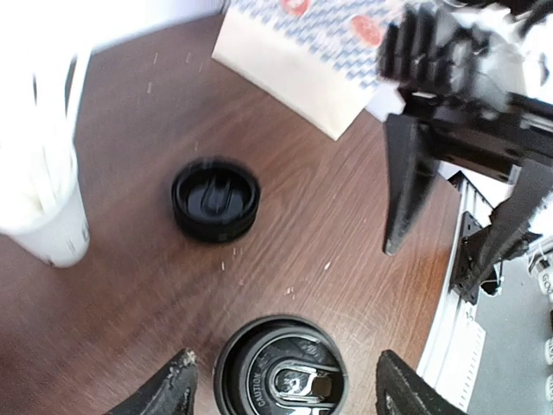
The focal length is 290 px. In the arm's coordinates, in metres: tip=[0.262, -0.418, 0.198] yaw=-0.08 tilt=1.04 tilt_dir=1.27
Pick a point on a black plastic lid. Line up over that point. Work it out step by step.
Black plastic lid: pixel (216, 192)
Going straight down, the gripper lands at: (245, 371)
Error right in the picture ≈ -0.023 m
Error up in the picture ≈ 0.178 m
Picture right, in the arm's axes = (cos(yaw), sin(yaw)) = (cos(-0.08), sin(-0.08)) = (0.997, -0.080)
Picture up, in the arm's axes = (-sin(yaw), cos(yaw)) = (0.080, 0.997)
Move = error right × picture right + error up × picture up = -0.023 × (0.997, -0.080) + 0.178 × (0.080, 0.997) = (-0.009, 0.179) m
Target = tip + move = (0.262, -0.418) + (-0.009, 0.179) = (0.253, -0.239) m
Distance to move = √((-0.009)² + 0.179²) = 0.179 m
Lined up before moving (within 0.02 m)? 0.179 ≥ 0.02, so no
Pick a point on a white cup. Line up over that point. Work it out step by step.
White cup: pixel (56, 237)
Going straight down, the gripper lands at: (245, 371)
Error right in the picture ≈ -0.151 m
Error up in the picture ≈ 0.076 m
Picture right, in the arm's axes = (cos(yaw), sin(yaw)) = (cos(-0.08), sin(-0.08)) = (0.997, -0.080)
Picture up, in the arm's axes = (-sin(yaw), cos(yaw)) = (0.080, 0.997)
Move = error right × picture right + error up × picture up = -0.151 × (0.997, -0.080) + 0.076 × (0.080, 0.997) = (-0.144, 0.088) m
Target = tip + move = (0.262, -0.418) + (-0.144, 0.088) = (0.118, -0.330) m
Distance to move = √((-0.144)² + 0.088²) = 0.169 m
Lined up before moving (within 0.02 m)? 0.169 ≥ 0.02, so no
